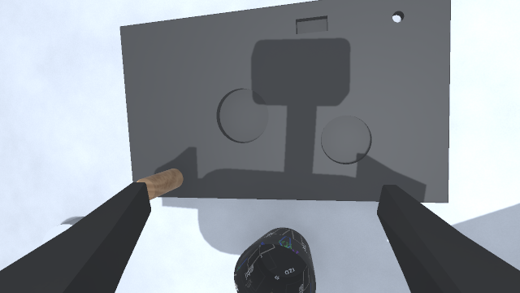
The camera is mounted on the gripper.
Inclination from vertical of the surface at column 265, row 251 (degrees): 89 deg
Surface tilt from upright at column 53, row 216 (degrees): 90 deg
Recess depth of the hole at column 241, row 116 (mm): 6 mm
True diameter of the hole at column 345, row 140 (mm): 32 mm
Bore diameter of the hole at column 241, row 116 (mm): 38 mm
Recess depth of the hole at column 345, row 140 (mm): 6 mm
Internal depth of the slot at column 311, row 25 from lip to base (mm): 6 mm
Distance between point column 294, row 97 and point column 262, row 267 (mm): 123 mm
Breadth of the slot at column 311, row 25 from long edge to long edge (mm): 9 mm
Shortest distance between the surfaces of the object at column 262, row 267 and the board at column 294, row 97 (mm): 21 mm
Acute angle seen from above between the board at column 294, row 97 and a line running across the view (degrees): 3 deg
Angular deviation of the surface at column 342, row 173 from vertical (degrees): 90 deg
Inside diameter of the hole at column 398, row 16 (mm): 6 mm
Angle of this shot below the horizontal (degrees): 75 deg
